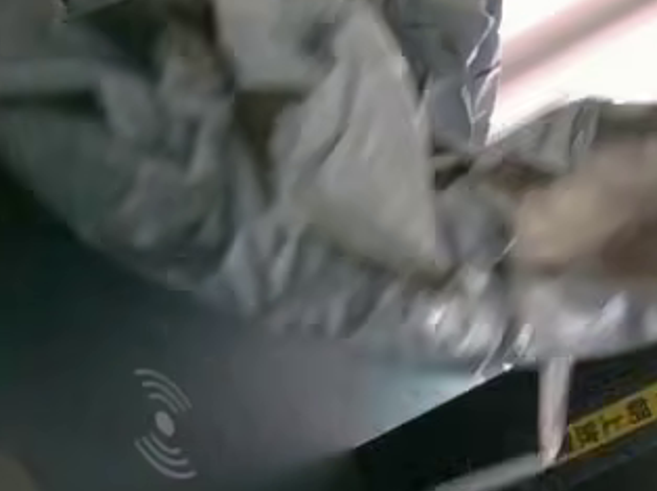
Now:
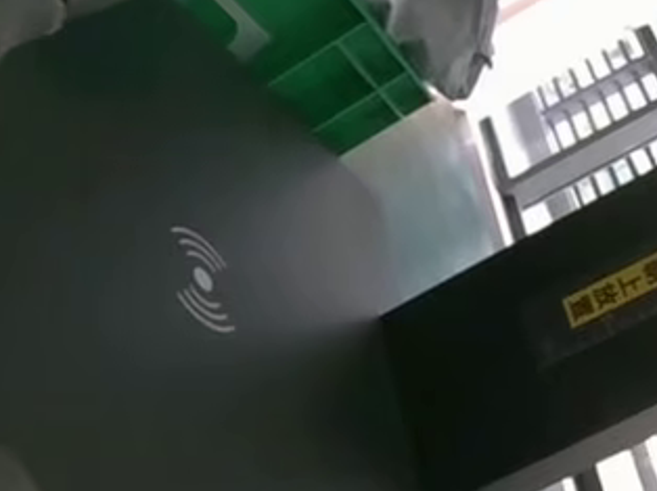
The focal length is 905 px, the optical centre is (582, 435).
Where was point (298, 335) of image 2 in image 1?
[266, 474]
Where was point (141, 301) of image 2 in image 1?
[93, 452]
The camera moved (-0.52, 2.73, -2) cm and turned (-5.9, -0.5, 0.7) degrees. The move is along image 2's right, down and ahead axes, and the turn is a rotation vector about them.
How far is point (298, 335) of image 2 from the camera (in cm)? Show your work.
Same point in image 1: (266, 474)
Lens distortion: small
Corrected for the turn = (266, 474) rotated by (5.9, 0.5, -0.7) degrees = (275, 385)
Shift in y = 385 - 335 = 50 px
Pixels from centre = 385 - 435 = -50 px
Depth = (focal length · move down - pixels from centre · move ahead) / shift = (905 · 2.73 - (-50) · (-2)) / 50 = (2470.65 - 100) / 50 = 2370.65 / 50 = 47.4 cm
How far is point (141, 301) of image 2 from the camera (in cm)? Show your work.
Same point in image 1: (93, 452)
Lens distortion: small
Corrected for the turn = (93, 452) rotated by (5.9, 0.5, -0.7) degrees = (101, 365)
Shift in y = 365 - 301 = 64 px
Pixels from centre = 365 - 435 = -70 px
Depth = (focal length · move down - pixels from centre · move ahead) / shift = (905 · 2.73 - (-70) · (-2)) / 64 = (2470.65 - 140) / 64 = 2330.65 / 64 = 36.4 cm
